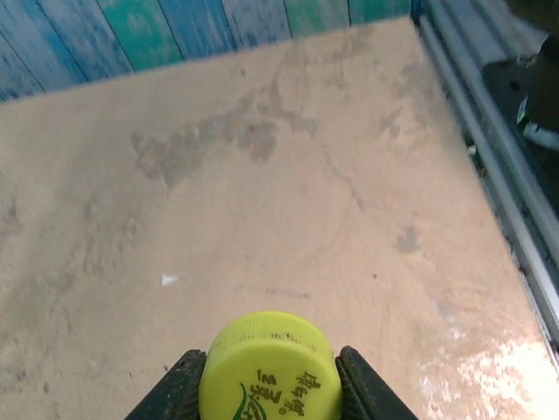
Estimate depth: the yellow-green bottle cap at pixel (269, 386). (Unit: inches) 3.1
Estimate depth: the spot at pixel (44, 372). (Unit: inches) 10.8
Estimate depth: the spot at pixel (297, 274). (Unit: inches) 11.3
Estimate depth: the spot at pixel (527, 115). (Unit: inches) 12.2
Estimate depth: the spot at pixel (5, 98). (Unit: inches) 26.3
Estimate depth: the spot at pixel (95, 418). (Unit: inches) 9.7
